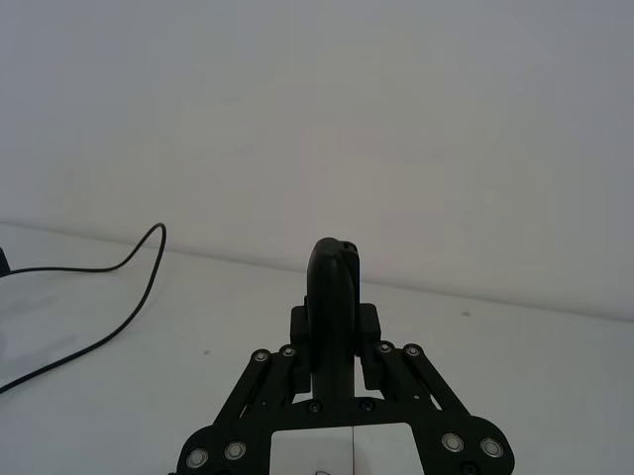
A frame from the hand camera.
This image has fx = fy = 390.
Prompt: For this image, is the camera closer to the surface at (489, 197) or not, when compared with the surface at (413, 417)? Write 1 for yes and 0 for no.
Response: 0

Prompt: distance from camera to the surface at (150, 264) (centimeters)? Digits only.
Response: 49.5

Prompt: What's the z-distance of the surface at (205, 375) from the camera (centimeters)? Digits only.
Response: 32.1

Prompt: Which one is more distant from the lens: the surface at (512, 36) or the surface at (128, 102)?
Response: surface at (128, 102)

